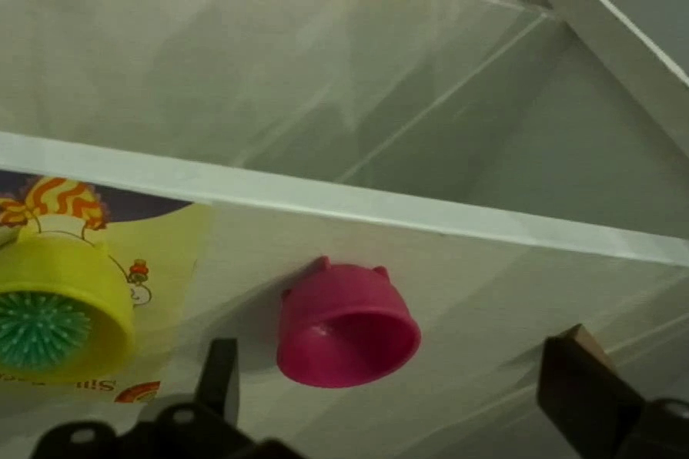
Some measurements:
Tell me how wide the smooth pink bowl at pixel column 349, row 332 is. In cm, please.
About 5.6 centimetres.
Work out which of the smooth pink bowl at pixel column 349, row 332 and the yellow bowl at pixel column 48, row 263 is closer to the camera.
That's the yellow bowl.
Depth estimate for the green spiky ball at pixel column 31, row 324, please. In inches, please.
It's 7.5 inches away.
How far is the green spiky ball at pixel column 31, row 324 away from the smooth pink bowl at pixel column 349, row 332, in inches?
Looks like 4.9 inches.
